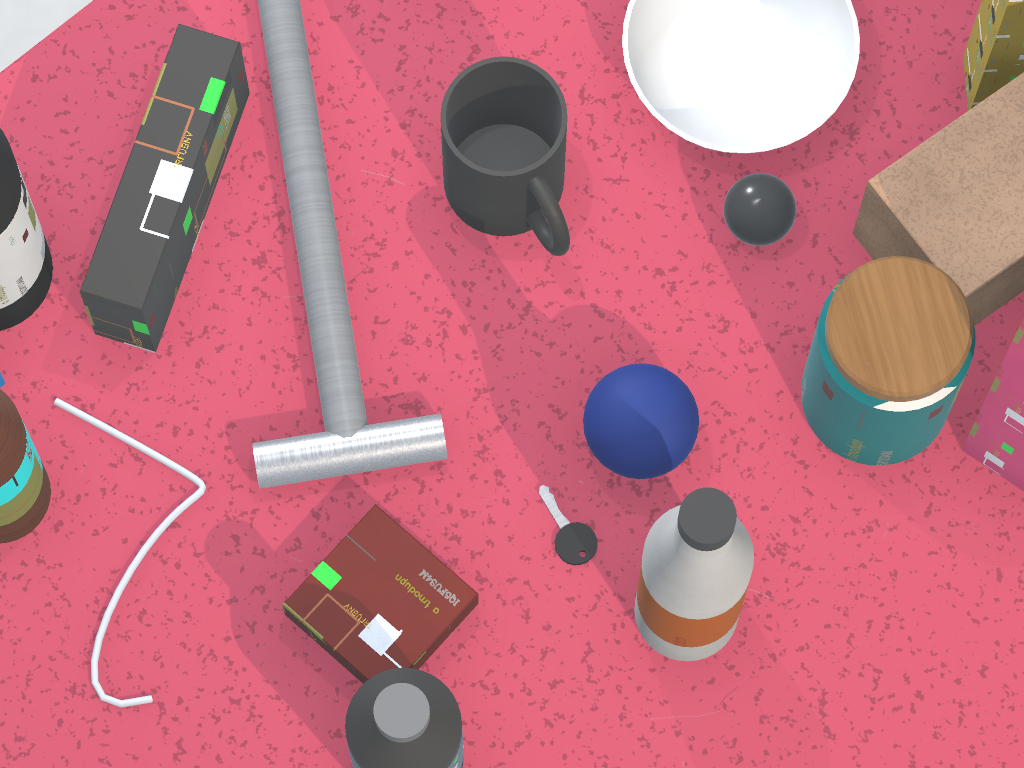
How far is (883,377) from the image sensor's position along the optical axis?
2050 millimetres

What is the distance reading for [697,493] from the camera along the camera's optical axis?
1.945 m

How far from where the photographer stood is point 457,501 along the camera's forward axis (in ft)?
7.156

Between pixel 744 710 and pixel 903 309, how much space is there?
257 millimetres

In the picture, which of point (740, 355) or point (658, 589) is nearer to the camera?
point (658, 589)

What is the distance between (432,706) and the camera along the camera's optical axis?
2028 mm

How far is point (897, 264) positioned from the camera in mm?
2068

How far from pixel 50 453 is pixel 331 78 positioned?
0.926 ft

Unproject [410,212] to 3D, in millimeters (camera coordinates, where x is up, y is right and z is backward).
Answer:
(102, -60, -2229)

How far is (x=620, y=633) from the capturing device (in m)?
2.160

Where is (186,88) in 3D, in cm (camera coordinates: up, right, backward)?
(16.9, -18.7, -215.7)

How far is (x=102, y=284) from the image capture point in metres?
2.125

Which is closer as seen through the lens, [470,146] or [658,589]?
[658,589]

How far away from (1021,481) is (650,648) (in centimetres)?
23.5

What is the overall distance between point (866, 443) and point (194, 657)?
0.403 meters

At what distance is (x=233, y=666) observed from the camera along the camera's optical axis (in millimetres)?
2155
